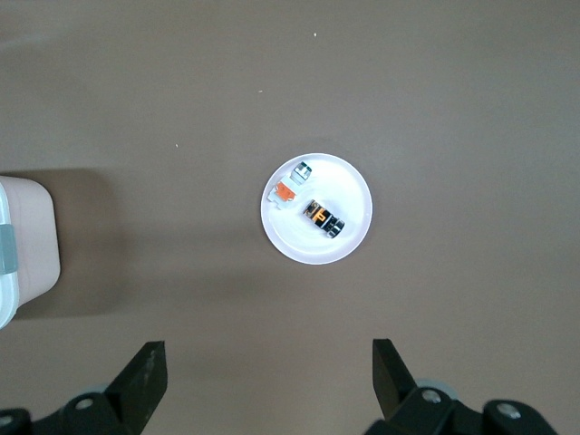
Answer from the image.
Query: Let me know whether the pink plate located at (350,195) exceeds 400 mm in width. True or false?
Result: false
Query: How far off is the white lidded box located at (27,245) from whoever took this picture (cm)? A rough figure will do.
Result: 51 cm
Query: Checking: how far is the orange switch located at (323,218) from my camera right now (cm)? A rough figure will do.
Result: 56 cm
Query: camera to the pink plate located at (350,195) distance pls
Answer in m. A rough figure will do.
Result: 0.59 m
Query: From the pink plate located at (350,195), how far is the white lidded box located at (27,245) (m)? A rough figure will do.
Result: 0.50 m
